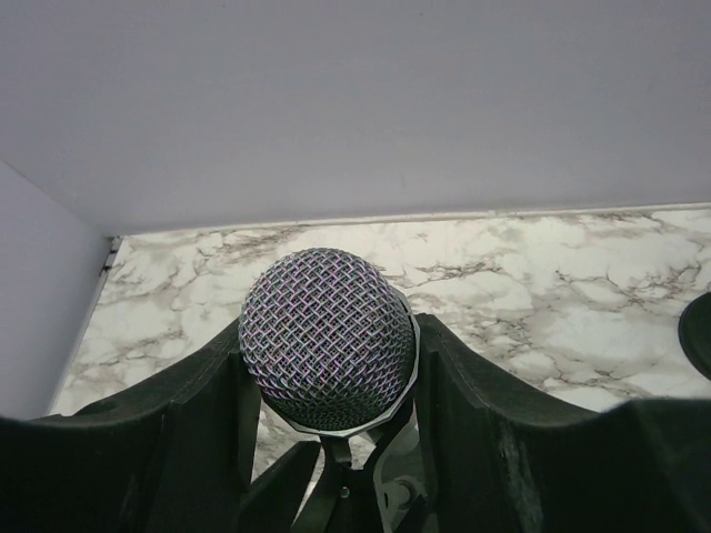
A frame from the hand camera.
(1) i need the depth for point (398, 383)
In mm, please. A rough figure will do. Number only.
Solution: 118
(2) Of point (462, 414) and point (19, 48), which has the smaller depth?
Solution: point (462, 414)
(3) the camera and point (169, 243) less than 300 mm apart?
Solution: no
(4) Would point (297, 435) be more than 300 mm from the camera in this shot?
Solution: yes
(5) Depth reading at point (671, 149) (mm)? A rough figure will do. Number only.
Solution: 455
